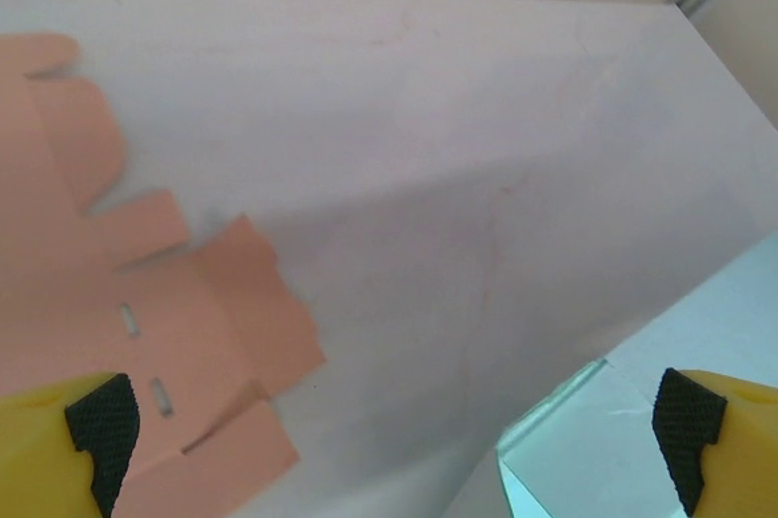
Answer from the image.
gripper pushed 6.4 cm where it points... still short of the orange blank located at column 80, row 286?
Yes.

Align with the orange blank located at column 80, row 286: left or right? Tell me briefly.
Measured against the claw, the orange blank located at column 80, row 286 lies left.

